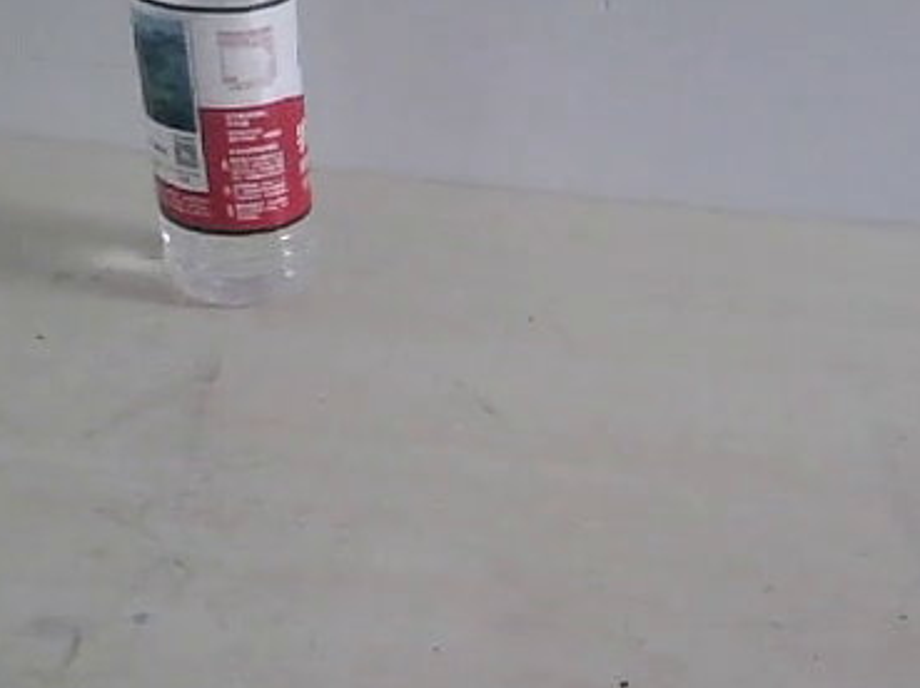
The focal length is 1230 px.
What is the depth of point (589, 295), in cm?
56.1
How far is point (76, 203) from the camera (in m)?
0.59
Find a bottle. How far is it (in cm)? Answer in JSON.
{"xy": [218, 36], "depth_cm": 45.4}
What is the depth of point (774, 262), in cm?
60.5
